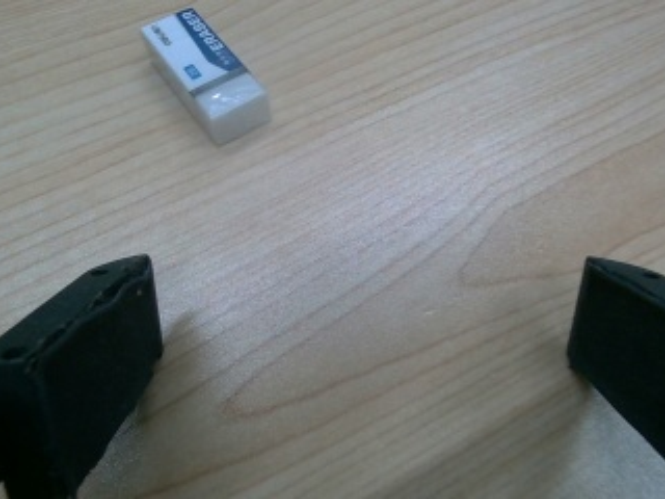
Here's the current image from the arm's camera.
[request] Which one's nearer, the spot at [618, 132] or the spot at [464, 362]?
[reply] It looks like the spot at [464, 362] is nearer.
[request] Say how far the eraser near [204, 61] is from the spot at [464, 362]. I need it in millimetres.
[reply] Straight line: 102mm.
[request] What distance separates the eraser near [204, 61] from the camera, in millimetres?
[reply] Its depth is about 122mm.
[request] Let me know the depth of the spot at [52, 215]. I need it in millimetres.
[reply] The camera is 112mm from the spot at [52, 215].
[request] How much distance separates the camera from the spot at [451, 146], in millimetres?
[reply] Roughly 126mm from the viewpoint.
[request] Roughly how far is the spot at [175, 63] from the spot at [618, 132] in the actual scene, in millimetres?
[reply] I'd say 126mm.
